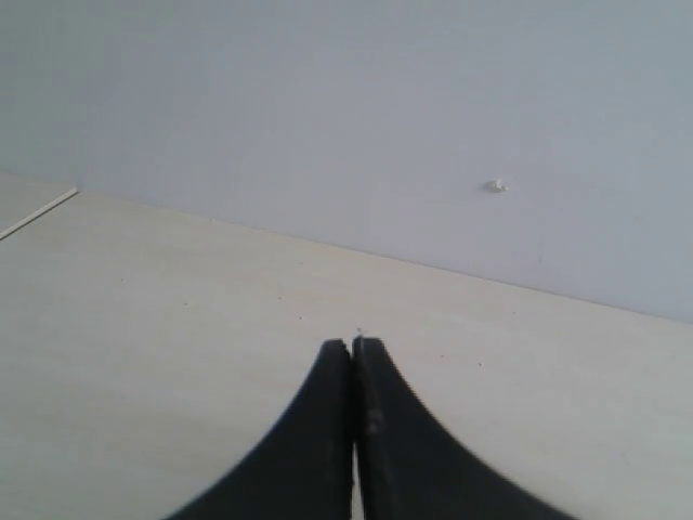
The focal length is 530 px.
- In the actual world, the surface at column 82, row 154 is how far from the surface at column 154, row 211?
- ~11.2 centimetres
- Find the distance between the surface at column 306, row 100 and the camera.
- ~61.1 centimetres
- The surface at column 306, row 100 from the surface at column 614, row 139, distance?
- ~34.4 centimetres
